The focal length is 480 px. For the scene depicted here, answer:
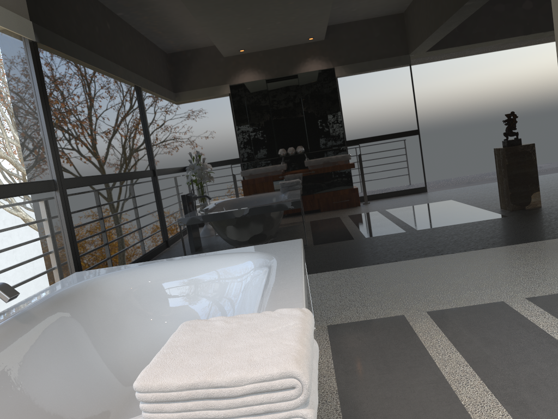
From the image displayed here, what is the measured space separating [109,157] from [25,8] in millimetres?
1313

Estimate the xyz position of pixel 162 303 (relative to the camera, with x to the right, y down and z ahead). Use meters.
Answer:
(-0.62, 0.52, 2.55)

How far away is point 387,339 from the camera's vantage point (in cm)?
240

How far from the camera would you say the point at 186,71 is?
3.81m

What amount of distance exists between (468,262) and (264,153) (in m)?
1.75

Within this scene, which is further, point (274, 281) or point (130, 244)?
point (130, 244)

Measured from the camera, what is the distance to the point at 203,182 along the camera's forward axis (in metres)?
3.89

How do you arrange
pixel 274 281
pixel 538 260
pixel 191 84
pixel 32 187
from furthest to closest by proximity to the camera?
pixel 191 84 > pixel 32 187 > pixel 538 260 > pixel 274 281

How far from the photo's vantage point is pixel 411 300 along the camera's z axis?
2908mm

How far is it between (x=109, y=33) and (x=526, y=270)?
3.50m

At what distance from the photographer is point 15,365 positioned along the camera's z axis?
179cm

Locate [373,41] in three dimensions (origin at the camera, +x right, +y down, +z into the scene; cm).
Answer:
(73, -125, 373)

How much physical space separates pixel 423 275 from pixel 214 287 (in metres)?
1.61

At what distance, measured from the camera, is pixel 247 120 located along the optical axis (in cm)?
383

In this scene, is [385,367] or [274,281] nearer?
[274,281]

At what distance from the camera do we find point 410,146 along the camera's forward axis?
380 centimetres

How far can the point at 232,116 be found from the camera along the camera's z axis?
12.6 ft

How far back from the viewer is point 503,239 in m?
3.84

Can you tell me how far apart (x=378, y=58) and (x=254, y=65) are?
97cm

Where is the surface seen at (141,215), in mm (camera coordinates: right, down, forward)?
(-1117, 86, 3938)

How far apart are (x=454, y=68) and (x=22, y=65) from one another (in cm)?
678

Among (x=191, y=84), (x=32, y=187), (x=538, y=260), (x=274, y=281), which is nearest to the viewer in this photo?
(x=274, y=281)

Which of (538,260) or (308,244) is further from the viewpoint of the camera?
(308,244)
